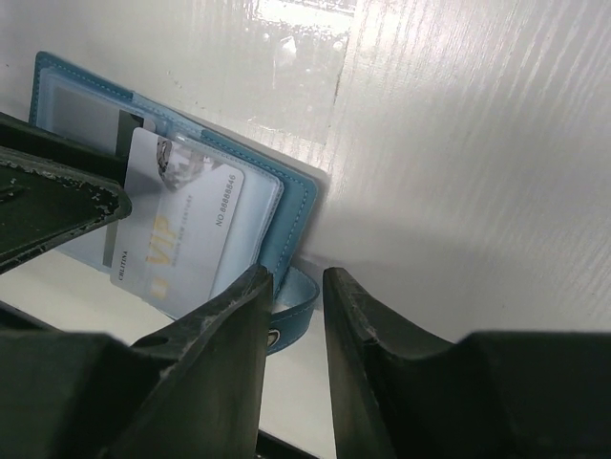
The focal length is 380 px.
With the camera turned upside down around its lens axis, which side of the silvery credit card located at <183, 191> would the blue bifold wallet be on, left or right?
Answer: Right
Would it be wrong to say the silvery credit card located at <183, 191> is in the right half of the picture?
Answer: Yes
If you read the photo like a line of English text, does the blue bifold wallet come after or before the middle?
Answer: Before
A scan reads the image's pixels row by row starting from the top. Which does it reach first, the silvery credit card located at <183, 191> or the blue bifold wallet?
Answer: The blue bifold wallet
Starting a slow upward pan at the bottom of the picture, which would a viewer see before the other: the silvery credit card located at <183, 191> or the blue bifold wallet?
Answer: The silvery credit card
